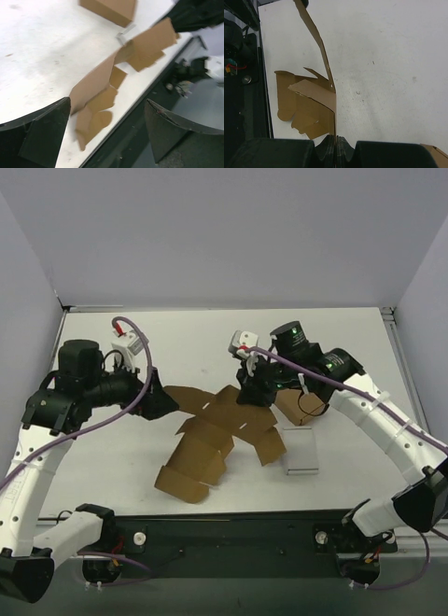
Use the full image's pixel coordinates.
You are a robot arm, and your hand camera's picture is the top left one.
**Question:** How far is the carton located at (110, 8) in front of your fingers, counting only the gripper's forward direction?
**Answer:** 378 mm.

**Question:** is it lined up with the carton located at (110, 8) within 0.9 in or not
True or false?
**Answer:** False.

